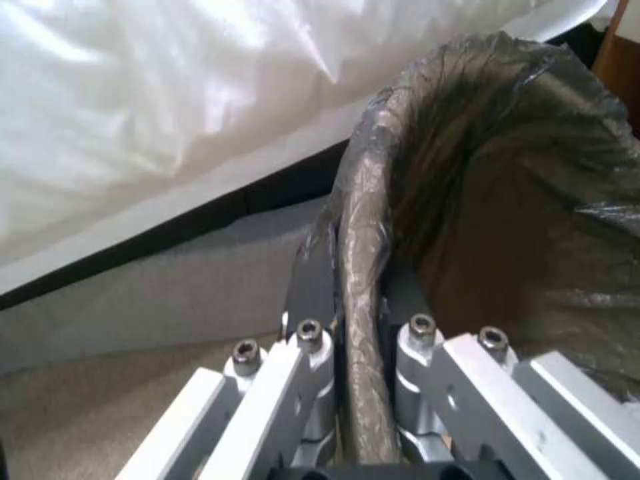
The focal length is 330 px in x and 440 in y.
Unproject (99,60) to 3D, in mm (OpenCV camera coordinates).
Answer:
(-190, -118, 278)

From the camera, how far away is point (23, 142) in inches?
10.87

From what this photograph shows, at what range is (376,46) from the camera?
13.51 inches

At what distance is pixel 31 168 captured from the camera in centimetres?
28.4

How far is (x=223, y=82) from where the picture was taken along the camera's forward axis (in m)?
0.313

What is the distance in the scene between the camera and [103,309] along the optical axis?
507mm

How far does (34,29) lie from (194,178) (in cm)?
14.9

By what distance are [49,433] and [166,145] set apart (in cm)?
49.8

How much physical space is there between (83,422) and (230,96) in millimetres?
511

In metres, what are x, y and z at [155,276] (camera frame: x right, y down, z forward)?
(-0.239, 0.038, 0.471)

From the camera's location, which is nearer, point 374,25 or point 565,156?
point 565,156

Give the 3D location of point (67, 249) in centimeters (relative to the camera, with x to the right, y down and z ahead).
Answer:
(-25.3, 0.5, 32.4)

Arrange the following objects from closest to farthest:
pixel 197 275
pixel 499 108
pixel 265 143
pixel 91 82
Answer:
pixel 499 108 < pixel 91 82 < pixel 265 143 < pixel 197 275

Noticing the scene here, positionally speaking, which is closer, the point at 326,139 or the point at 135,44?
the point at 135,44

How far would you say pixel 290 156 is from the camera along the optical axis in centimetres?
36.4

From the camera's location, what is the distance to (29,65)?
0.263 m

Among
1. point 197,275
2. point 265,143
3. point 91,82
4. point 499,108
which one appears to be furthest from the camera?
point 197,275

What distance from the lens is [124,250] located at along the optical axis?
0.435 metres

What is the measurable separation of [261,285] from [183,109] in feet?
0.779

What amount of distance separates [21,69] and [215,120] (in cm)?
15.3

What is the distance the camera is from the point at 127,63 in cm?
28.5

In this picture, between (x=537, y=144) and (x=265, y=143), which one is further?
(x=265, y=143)

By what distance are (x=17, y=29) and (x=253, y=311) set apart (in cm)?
36.7
